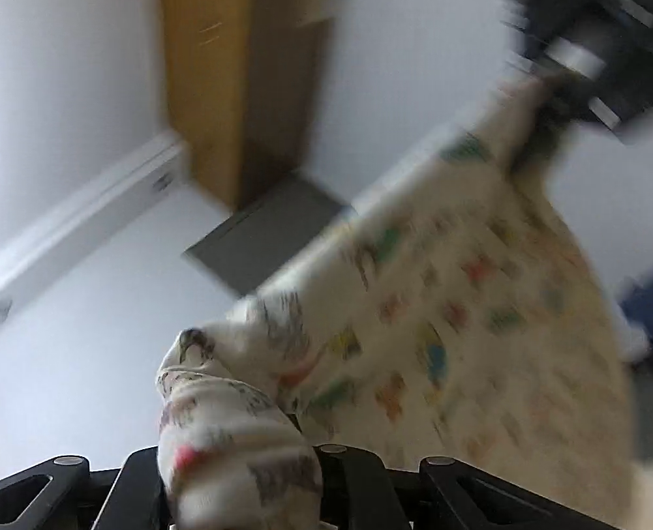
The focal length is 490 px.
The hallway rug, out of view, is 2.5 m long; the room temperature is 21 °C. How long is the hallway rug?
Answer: 2.5 m
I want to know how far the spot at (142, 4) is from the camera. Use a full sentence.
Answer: The distance between the camera and the spot at (142, 4) comes out to 1.67 metres.
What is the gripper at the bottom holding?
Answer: A patterned cloth
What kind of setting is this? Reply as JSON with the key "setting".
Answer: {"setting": "indoor room"}
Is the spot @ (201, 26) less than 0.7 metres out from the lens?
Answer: no
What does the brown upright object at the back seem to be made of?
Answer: It seems to be made of wood.
